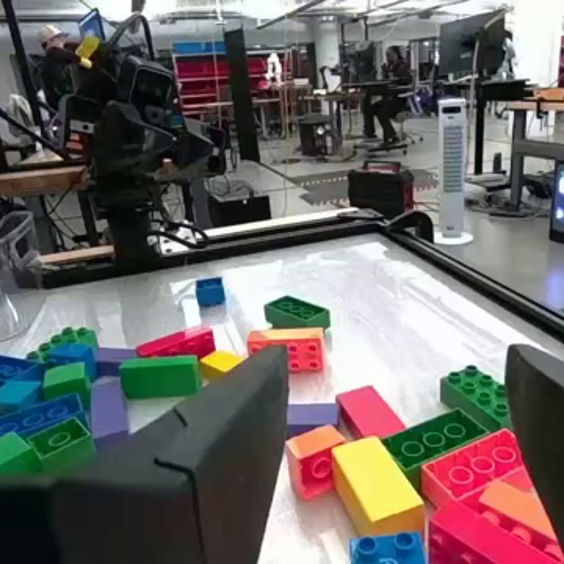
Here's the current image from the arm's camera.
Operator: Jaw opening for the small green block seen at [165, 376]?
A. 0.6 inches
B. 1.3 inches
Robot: B. 1.3 inches
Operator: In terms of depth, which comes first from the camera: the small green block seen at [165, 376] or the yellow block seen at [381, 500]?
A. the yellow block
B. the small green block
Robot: A. the yellow block
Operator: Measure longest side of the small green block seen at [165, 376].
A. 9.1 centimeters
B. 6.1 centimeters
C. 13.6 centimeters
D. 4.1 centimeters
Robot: B. 6.1 centimeters
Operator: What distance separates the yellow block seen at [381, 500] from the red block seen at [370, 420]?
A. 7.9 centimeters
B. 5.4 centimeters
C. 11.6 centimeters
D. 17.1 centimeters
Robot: A. 7.9 centimeters
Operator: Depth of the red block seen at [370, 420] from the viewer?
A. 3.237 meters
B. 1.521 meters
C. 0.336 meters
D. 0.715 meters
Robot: C. 0.336 meters
